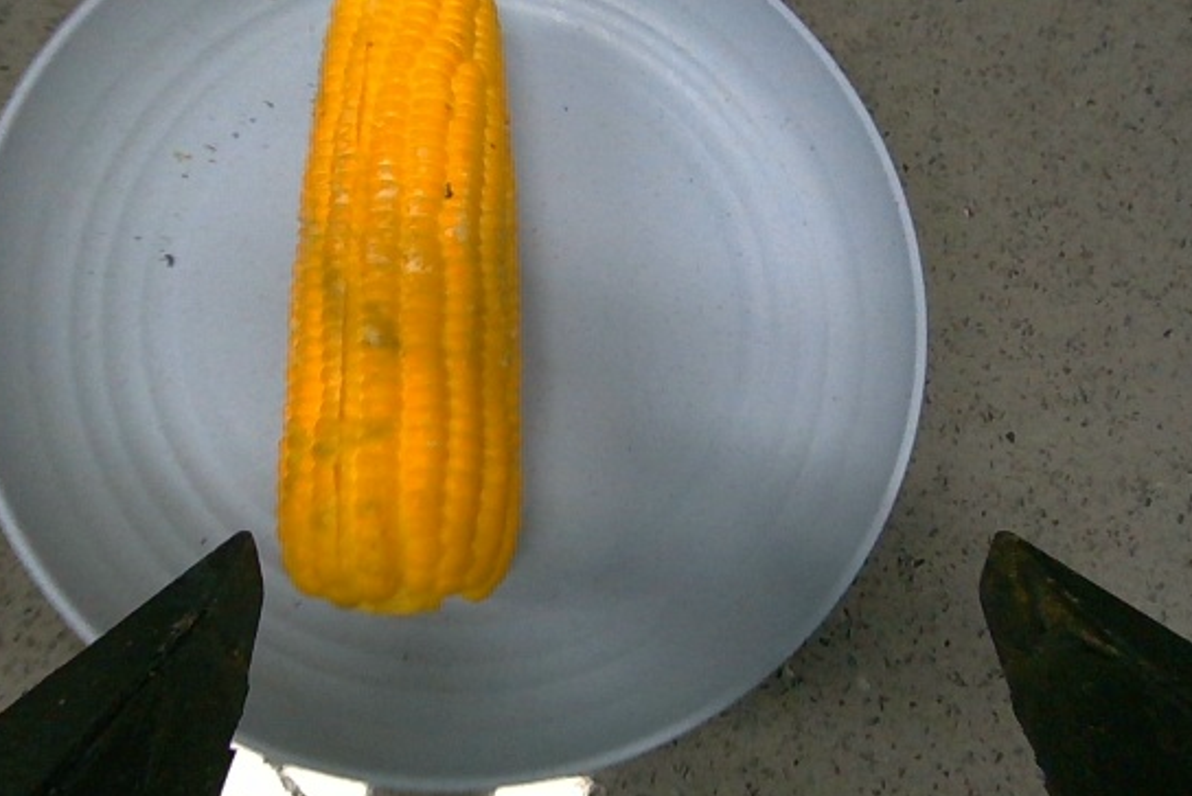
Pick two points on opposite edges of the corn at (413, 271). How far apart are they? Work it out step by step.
Physical span ≈ 4.7 cm
Edge pixels: (294, 271), (518, 271)
Span in pixels = 518 - 294 = 224 px
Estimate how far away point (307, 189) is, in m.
0.188
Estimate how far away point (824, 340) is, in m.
0.224
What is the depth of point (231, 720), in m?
0.092
